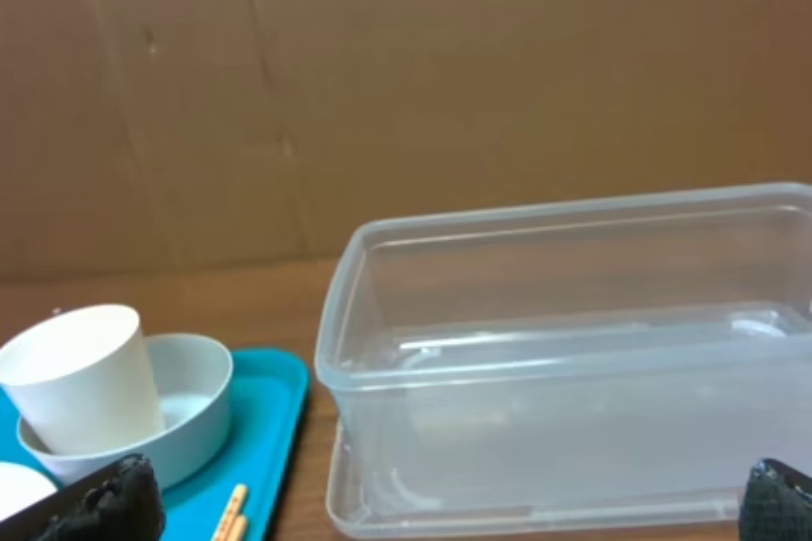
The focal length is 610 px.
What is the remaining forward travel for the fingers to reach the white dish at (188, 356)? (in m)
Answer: 0.282 meters from the fingertips.
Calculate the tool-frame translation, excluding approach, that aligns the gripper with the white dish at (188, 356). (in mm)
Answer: It's 181 millimeters to the left and 159 millimeters down.
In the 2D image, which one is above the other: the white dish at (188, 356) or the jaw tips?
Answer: In the 2D image, the white dish at (188, 356) is above the jaw tips.
